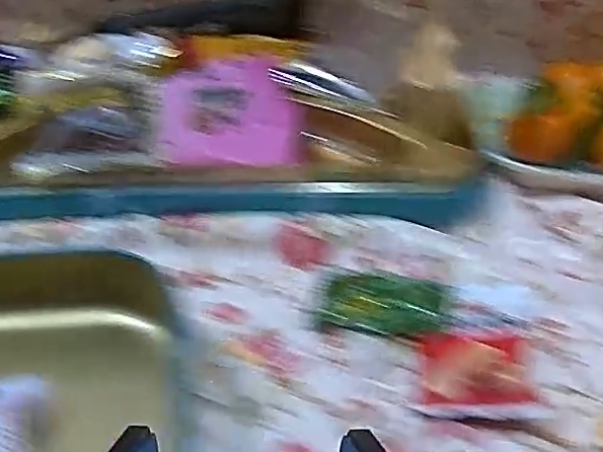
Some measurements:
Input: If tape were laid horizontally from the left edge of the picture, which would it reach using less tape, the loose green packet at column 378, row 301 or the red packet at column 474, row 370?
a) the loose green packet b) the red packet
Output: a
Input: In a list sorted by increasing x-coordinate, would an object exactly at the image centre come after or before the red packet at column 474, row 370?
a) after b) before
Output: b
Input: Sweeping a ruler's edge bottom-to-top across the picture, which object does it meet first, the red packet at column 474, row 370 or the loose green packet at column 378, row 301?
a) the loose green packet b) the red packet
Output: b
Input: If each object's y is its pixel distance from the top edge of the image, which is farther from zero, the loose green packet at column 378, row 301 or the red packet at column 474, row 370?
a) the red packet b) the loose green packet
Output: a
